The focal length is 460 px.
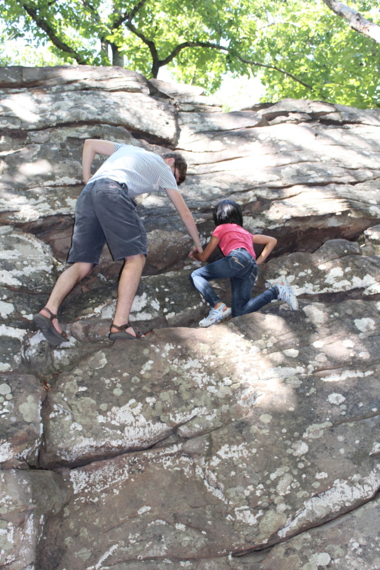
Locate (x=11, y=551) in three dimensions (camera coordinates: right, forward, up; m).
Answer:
(-1.31, 3.41, -1.96)

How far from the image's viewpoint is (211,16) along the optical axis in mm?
13359

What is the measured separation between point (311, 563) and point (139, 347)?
2.31m

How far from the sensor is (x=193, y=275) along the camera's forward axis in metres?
5.38

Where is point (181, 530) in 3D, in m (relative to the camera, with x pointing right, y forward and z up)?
(-0.07, 3.69, -1.95)

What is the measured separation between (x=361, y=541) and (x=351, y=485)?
41 centimetres

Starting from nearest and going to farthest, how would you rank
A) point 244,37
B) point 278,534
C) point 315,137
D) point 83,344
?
point 278,534 < point 83,344 < point 315,137 < point 244,37

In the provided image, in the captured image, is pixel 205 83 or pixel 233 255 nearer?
pixel 233 255

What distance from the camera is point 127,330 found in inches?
181

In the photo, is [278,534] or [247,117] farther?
[247,117]

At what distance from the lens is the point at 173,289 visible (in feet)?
17.8

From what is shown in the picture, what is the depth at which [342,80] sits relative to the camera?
39.4 ft

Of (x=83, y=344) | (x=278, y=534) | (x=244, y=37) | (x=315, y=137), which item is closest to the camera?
(x=278, y=534)

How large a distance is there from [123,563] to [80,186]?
453 cm

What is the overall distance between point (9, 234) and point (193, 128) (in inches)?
150

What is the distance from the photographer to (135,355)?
451cm

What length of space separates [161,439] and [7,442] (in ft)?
4.22

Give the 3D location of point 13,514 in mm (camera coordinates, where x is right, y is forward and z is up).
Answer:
(-1328, 3498, -1731)

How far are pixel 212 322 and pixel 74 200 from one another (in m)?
2.48

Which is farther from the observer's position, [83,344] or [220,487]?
[83,344]

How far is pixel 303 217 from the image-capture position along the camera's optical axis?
6.33m

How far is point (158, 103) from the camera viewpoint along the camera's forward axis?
7.99m

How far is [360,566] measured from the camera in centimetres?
346
